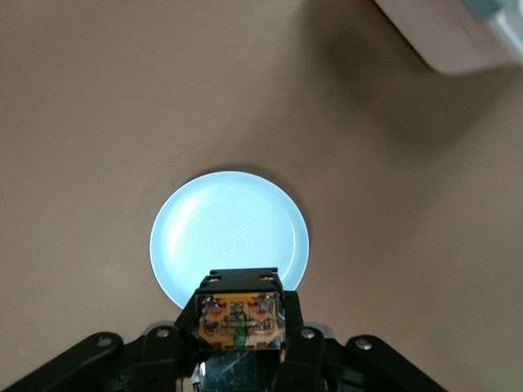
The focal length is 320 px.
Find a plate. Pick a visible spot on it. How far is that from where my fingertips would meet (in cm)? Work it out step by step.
Where the fingertips would meet: at (244, 319), depth: about 16.4 cm
Plate: at (230, 236), depth: about 37.9 cm
Ahead = object depth - fingertip depth = 37.9 - 16.4 = 21.5 cm
Right of the fingertips: about -3.0 cm
Down from the fingertips: about -1.8 cm
Total distance = sqrt(ahead^2 + right^2 + down^2) = sqrt(21.5^2 + (-3.0)^2 + (-1.8)^2) = 21.8 cm
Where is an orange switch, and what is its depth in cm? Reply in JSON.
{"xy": [238, 318], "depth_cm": 12.6}
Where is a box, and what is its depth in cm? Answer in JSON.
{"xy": [458, 32], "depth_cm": 28.0}
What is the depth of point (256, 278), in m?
0.143
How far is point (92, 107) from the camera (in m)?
0.348
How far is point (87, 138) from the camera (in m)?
0.353
